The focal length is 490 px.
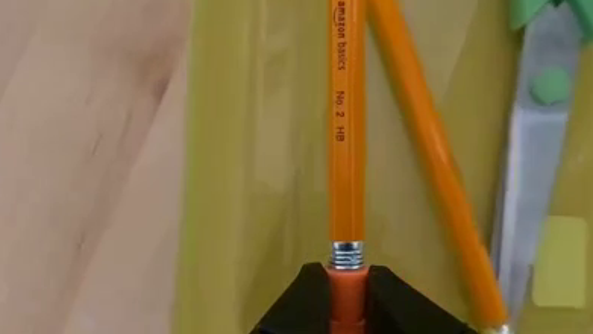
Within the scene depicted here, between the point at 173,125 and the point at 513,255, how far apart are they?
101 mm

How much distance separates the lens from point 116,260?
0.140 m

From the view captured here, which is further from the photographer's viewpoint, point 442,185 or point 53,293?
point 53,293

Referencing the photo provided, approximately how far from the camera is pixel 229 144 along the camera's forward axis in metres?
0.142

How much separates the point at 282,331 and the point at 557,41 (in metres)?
0.112

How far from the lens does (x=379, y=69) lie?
130 mm

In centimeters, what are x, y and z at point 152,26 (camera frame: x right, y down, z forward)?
(-4.3, -4.1, 14.9)

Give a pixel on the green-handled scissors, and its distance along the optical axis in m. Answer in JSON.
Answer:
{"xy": [536, 122], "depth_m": 0.131}

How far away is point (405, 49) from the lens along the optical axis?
0.404 feet

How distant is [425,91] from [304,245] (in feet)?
0.170

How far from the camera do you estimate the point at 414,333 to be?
7.2 centimetres

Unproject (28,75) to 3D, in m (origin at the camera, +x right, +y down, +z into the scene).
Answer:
(-0.080, -0.027, 0.150)

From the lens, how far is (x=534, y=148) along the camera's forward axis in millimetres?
130

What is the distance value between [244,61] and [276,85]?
12 mm

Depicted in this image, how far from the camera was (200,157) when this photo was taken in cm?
14.2

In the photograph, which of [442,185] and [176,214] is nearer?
[442,185]

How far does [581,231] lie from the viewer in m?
0.131

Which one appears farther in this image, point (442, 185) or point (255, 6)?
point (255, 6)
